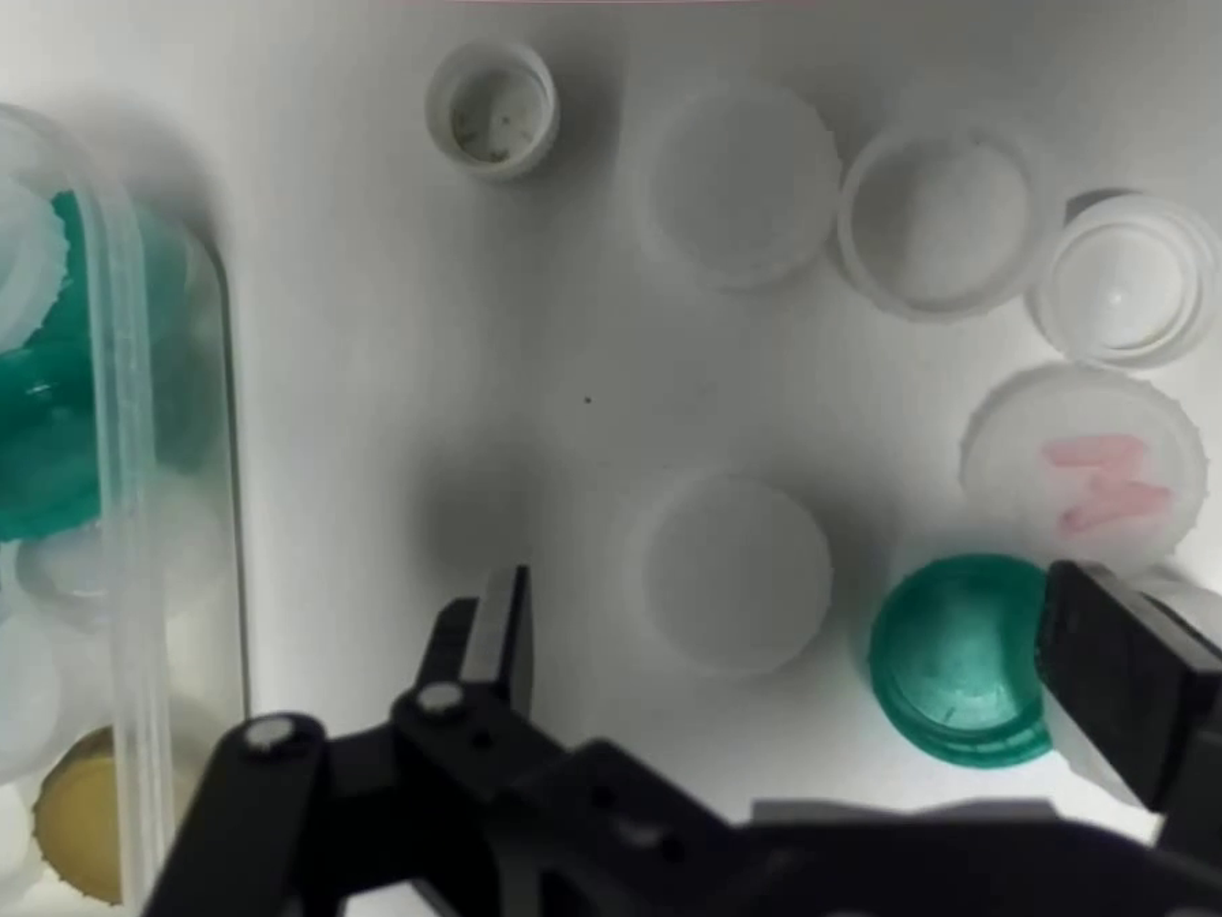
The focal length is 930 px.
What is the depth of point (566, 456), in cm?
19.6
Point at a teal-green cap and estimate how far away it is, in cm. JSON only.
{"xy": [954, 661], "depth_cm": 17.8}
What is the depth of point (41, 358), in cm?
17.9
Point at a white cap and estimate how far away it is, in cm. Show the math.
Position in the image: (735, 573)
Opposite edges: (656, 512), (810, 643)
Span in pixels = √((810 − 656)² + (643 − 512)²) = 202 px
Actual span ≈ 4.0 cm
Depth = focal length × actual span / span in pixels = 930 × 4.0 / 202 = 18.4 cm
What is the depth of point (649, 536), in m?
0.192
